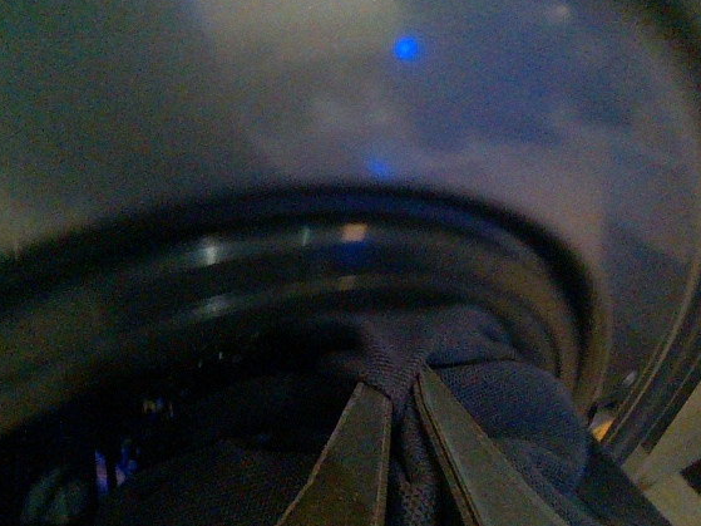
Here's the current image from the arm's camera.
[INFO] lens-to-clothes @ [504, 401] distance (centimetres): 11.8
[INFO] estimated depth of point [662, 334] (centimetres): 28.2
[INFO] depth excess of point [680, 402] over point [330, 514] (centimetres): 24.1
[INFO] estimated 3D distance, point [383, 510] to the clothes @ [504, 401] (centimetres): 6.4
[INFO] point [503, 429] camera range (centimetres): 11.6
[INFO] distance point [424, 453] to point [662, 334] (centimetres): 26.2
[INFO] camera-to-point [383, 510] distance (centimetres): 6.2
